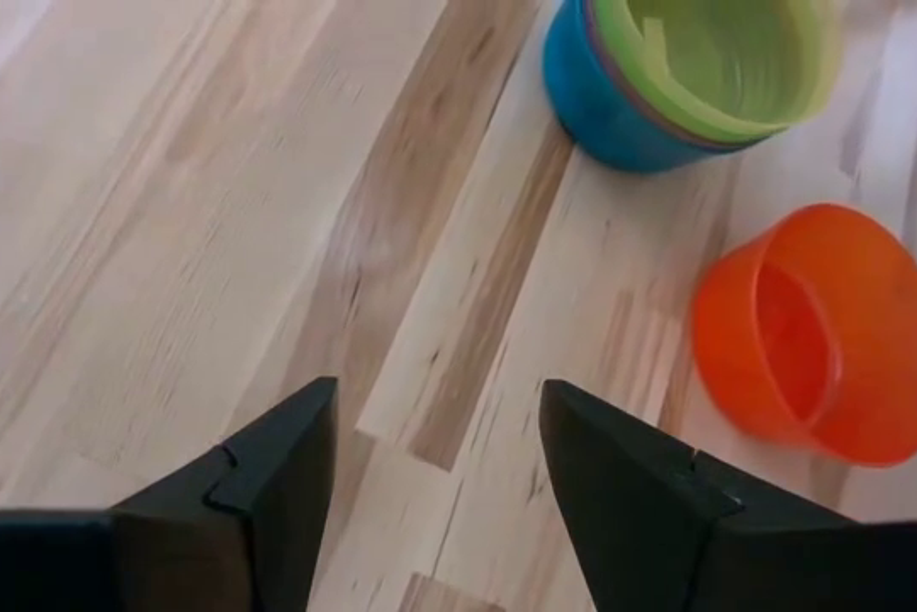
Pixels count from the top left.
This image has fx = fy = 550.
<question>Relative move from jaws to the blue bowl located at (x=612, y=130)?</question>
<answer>Right by 0.083 m, up by 0.048 m, forward by 0.159 m.</answer>
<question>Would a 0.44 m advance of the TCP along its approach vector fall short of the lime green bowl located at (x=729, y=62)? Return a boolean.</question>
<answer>False</answer>
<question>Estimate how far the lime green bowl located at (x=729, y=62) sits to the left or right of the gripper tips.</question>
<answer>Right by 0.145 m.</answer>
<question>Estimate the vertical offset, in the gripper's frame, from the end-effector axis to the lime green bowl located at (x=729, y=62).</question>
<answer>Up by 0.078 m.</answer>
